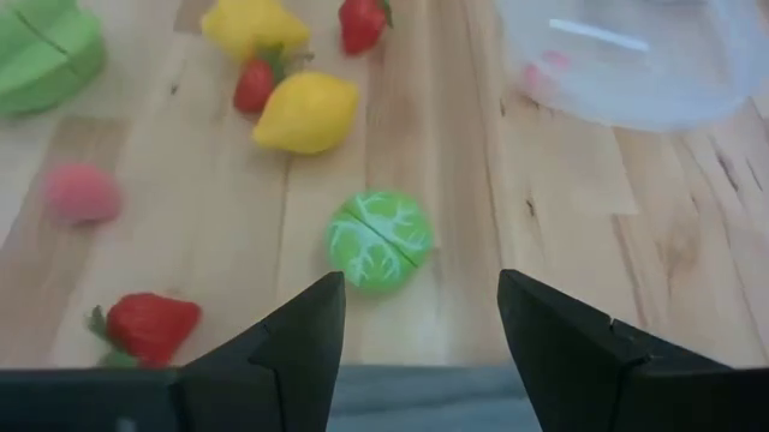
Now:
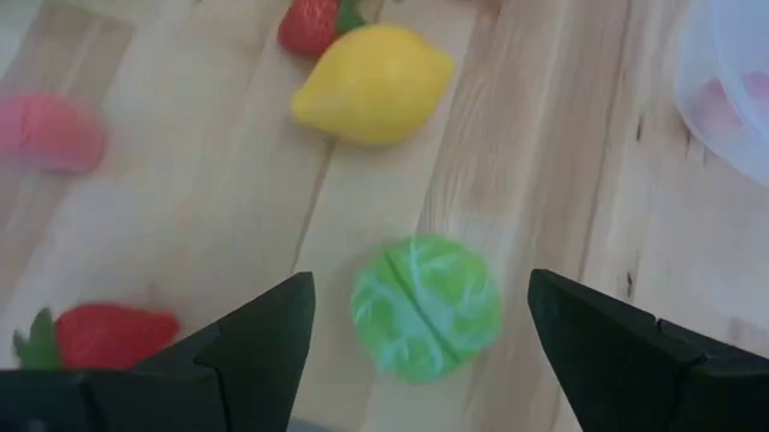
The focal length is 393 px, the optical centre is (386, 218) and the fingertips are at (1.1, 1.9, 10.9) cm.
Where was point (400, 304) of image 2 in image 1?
[358, 227]
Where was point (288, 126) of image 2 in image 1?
[253, 158]
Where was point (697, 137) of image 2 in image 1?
[540, 103]
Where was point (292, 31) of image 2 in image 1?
[244, 95]
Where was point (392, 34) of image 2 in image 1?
[313, 76]
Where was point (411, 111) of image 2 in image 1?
[339, 120]
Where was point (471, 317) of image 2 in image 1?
[408, 223]
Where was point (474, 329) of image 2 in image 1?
[414, 232]
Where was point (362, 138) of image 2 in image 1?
[308, 149]
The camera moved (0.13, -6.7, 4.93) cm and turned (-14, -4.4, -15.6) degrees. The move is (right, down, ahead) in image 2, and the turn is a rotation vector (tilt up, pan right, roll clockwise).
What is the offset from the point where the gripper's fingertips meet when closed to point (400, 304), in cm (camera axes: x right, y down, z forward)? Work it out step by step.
In image 1: (358, 227)
Lens distortion: small
With the camera's turn undone = (358, 227) rotated by (14, 4.4, 15.6) degrees = (400, 127)
Parallax in y = 127 - 304 = -177 px
Pixels from centre = 127 - 218 = -91 px
Depth = (focal length × move down - pixels from centre × move ahead) / parallax = (393 × (-6.7) - (-91) × 4.93) / (-177) = (-2633.1 - (-448.63)) / (-177) = -2184.47 / (-177) = 12.3 cm
Right of the camera = (x - centre x) × depth / focal length = (400 - 386) × 12.3 / 393 = 0.4 cm
Down from the camera = (y - centre y) × depth / focal length = (304 - 218) × 12.3 / 393 = 2.7 cm
Offset = (right, down, depth) - fingertips = (0.4, 2.7, 12.3) - (1.1, 1.9, 10.9) = (-0.7, 0.8, 1.4) cm
Is that point where the fingertips would close? maybe
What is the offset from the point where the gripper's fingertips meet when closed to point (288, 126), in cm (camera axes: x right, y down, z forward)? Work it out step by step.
In image 1: (253, 158)
Lens distortion: small
With the camera's turn undone = (253, 158) rotated by (14, 4.4, 15.6) degrees = (312, 25)
Parallax in y = 25 - 126 = -101 px
Pixels from centre = 25 - 218 = -193 px
Depth = (focal length × move down - pixels from centre × move ahead) / parallax = (393 × (-6.7) - (-193) × 4.93) / (-101) = (-2633.1 - (-951.49)) / (-101) = -1681.61 / (-101) = 16.6 cm
Right of the camera = (x - centre x) × depth / focal length = (288 - 386) × 16.6 / 393 = -4.1 cm
Down from the camera = (y - centre y) × depth / focal length = (126 - 218) × 16.6 / 393 = -3.9 cm
Offset = (right, down, depth) - fingertips = (-4.1, -3.9, 16.6) - (1.1, 1.9, 10.9) = (-5.2, -5.8, 5.7) cm
Is that point where the fingertips would close? no
